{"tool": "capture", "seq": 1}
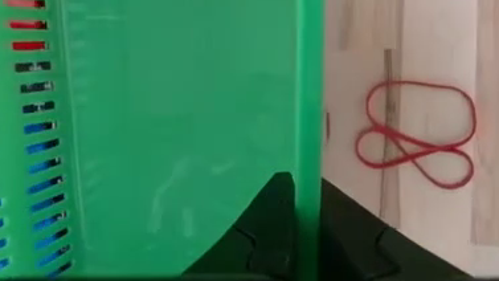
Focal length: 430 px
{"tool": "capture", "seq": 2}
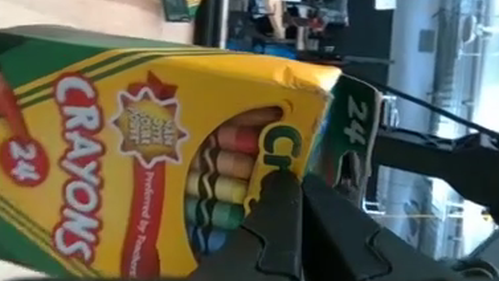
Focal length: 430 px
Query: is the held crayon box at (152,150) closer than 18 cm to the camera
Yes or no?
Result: yes
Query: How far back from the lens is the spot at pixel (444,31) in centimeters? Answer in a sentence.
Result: I'd estimate 402.4 cm.
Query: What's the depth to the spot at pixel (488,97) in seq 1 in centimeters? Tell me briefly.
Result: Looks like 25.1 cm.
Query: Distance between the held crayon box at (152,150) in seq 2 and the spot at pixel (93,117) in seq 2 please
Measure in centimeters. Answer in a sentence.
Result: I get 2.0 cm.
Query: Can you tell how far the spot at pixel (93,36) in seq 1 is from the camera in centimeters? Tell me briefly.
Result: Depth: 18.5 cm.
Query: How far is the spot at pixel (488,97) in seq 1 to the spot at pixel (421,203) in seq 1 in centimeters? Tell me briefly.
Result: Around 7.8 cm, point to point.
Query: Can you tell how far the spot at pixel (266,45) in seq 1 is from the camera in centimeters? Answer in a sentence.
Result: I'd say 17.1 cm.
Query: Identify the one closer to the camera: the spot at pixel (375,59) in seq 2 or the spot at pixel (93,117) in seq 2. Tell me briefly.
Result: The spot at pixel (93,117) in seq 2, it seems.
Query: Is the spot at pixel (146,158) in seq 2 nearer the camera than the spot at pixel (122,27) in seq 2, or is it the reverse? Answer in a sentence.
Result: That's the spot at pixel (146,158) in seq 2.
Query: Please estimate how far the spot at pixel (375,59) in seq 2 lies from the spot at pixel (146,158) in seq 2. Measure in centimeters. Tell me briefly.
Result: Looks like 438.6 cm.
